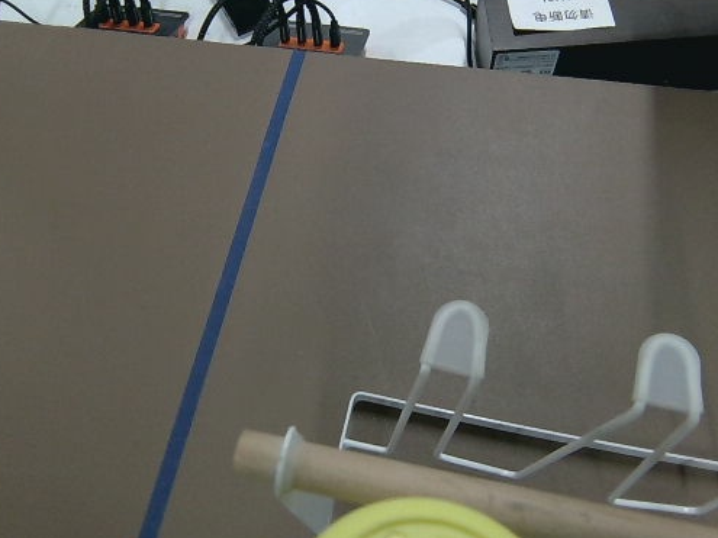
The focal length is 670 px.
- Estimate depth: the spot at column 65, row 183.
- 44.6 cm
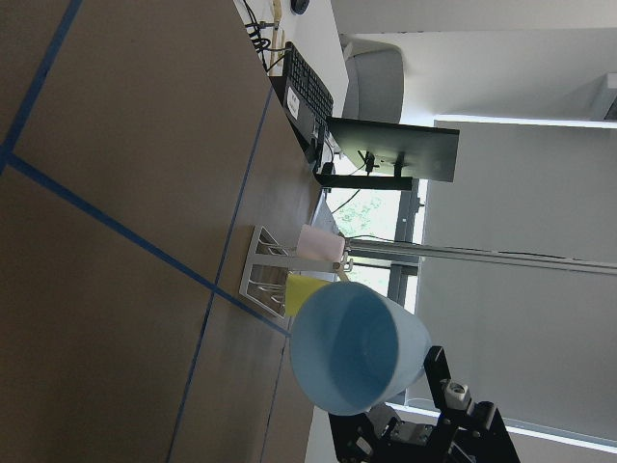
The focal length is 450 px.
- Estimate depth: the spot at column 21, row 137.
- 37.2 cm
